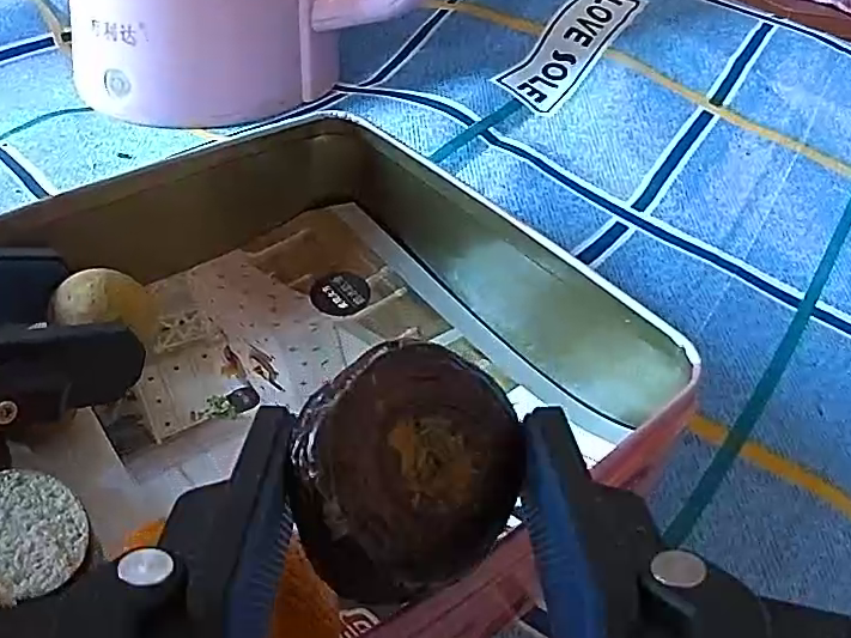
<question>Which is farther out, the dark brown fruit or the pink kettle?
(a) the pink kettle (b) the dark brown fruit</question>
<answer>a</answer>
<question>Does the dark brown fruit measure wider than 61 millimetres across?
(a) No (b) Yes</question>
<answer>a</answer>
<question>I'd like to know the distance between the pink kettle at (212, 4) and the dark brown fruit at (411, 451).
(a) 103 millimetres (b) 248 millimetres (c) 160 millimetres (d) 385 millimetres</question>
<answer>b</answer>
